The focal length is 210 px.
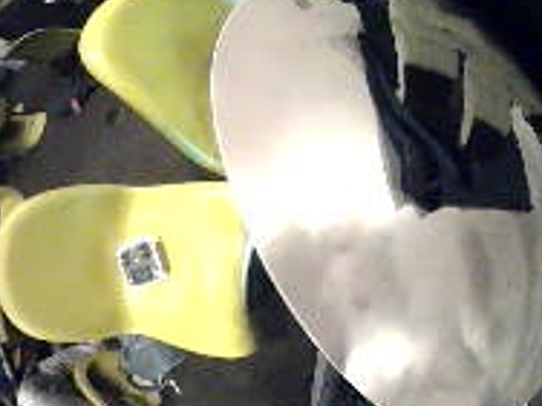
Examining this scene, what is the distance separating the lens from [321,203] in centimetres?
23.9

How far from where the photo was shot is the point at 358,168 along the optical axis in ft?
0.799

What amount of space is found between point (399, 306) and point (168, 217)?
0.591m

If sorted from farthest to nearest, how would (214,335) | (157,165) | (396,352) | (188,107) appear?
(157,165) > (214,335) > (188,107) > (396,352)

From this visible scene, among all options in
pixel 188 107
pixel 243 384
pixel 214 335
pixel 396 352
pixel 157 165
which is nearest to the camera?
pixel 396 352

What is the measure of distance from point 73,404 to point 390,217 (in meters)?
1.242

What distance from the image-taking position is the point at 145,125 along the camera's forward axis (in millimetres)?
1242

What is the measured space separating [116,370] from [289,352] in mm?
1018

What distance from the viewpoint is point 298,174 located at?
0.814 ft

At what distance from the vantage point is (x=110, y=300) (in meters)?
0.499

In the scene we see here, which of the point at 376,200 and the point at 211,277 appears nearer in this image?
the point at 376,200

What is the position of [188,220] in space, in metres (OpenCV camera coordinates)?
(-0.226, 0.039, 0.586)

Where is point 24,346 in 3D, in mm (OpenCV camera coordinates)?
(-1555, 732, 563)

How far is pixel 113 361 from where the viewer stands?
0.764m

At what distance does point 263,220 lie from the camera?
0.241 m

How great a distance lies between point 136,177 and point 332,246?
1.288m

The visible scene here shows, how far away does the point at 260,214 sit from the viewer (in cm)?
24.3

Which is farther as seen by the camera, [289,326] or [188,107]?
[289,326]

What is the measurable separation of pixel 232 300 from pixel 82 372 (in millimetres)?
933

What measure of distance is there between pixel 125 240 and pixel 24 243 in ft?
1.039

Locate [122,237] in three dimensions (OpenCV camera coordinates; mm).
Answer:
(-468, 78, 591)

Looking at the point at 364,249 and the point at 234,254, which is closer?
the point at 364,249

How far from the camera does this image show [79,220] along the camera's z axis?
454mm
